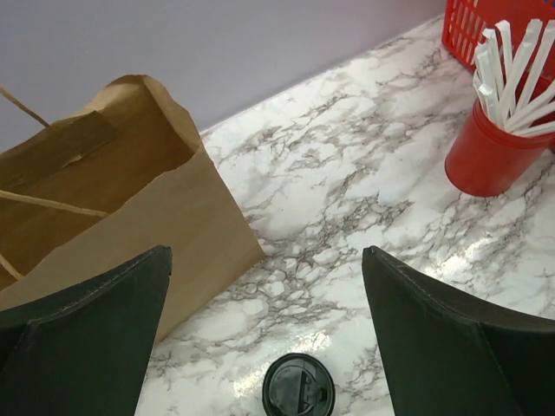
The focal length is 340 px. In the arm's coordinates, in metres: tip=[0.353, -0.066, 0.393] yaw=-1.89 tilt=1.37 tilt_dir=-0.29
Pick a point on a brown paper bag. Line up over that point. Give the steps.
Brown paper bag: at (127, 158)
Going straight down, the gripper lands at: (318, 349)
Gap right in the image ≈ -0.176 m
Gap up in the image ≈ 0.166 m
Image right, in the arm's axes = (cos(yaw), sin(yaw)) = (cos(-1.89), sin(-1.89)) = (-0.314, -0.949)
Image up, in the arm's axes = (-sin(yaw), cos(yaw)) = (0.949, -0.314)
Move = gap right × image right + gap up × image up = -0.176 × (-0.314, -0.949) + 0.166 × (0.949, -0.314) = (0.213, 0.115) m
Goal = tip + move = (0.353, -0.066) + (0.213, 0.115) = (0.566, 0.049) m
Distance to move = √(0.213² + 0.115²) = 0.242 m
Already lined up (within 0.02 m)? 0.242 ≥ 0.02, so no
